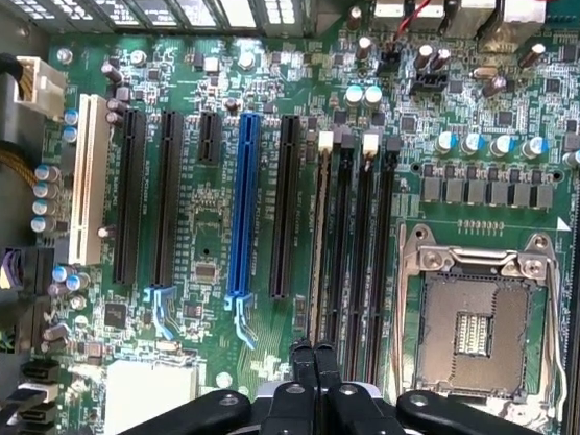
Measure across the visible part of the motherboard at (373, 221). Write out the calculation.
Real span ≈ 27.1 cm
Edge pixels: (33, 222), (576, 221)
Apparent span = sqrt((576 - 33)^2 + (222 - 221)^2) = 543 px
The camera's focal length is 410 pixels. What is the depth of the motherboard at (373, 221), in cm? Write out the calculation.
Depth = focal length * real span / apparent span = 410 * 27.1 / 543 = 20.5 cm
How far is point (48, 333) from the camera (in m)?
0.210
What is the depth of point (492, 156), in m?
0.198
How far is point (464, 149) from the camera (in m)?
0.197
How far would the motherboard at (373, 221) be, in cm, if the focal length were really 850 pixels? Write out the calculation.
Depth = focal length * real span / apparent span = 850 * 27.1 / 543 = 42.4 cm
